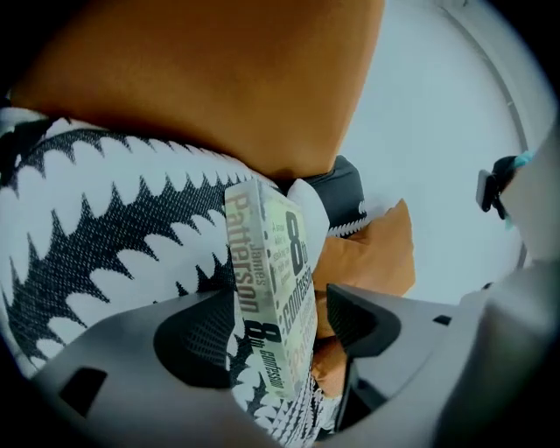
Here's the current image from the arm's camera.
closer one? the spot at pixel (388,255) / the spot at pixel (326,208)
spot at pixel (388,255)
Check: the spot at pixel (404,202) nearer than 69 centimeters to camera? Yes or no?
yes
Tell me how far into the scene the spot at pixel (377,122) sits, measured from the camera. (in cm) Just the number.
44.9
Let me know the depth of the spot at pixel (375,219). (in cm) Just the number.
37.7
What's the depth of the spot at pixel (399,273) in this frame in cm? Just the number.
33.7
